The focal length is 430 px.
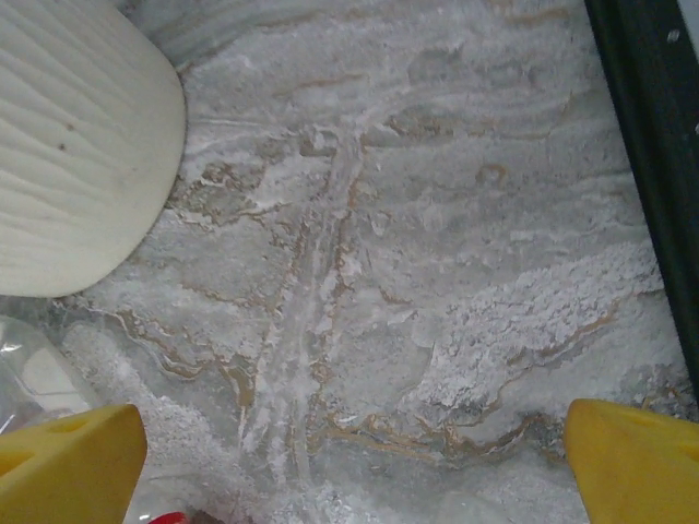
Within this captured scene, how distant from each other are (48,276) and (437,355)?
0.813 feet

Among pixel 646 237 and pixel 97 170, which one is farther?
pixel 97 170

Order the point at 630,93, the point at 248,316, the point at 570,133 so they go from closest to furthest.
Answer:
the point at 630,93 < the point at 570,133 < the point at 248,316

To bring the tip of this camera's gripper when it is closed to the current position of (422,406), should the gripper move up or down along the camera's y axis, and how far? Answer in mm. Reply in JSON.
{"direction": "down", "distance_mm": 34}

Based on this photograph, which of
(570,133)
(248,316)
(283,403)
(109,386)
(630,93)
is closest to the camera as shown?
(630,93)

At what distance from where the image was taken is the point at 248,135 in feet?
0.93

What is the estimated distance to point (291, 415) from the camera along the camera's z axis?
0.749 feet

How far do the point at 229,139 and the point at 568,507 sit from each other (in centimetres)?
27.6

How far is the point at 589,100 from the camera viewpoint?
8.15 inches

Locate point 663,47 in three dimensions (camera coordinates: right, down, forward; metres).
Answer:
(0.120, -0.083, 0.162)

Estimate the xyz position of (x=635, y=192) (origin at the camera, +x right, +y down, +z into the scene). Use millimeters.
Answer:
(128, -32, 191)

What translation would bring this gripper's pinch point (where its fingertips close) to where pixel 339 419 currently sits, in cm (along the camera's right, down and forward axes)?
(-0.7, 4.5, 12.5)

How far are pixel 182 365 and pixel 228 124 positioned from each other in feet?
0.53

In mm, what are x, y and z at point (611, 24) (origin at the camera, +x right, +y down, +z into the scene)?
(119, -109, 193)

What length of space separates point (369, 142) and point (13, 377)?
0.26m

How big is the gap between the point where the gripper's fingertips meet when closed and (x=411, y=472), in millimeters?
127

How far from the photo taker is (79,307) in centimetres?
30.5

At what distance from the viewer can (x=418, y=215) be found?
22.7cm

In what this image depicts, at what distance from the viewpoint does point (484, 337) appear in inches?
7.93

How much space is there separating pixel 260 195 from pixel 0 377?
0.634ft

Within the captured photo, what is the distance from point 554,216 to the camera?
202 mm

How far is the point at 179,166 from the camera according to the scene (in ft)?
0.98

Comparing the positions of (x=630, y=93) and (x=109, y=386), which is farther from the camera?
(x=109, y=386)

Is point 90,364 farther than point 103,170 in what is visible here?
Yes

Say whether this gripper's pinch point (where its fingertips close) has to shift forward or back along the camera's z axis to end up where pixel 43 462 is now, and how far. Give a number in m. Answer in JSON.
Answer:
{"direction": "back", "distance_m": 0.027}

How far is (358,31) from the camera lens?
0.27 m

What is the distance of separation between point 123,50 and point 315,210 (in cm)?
15.8
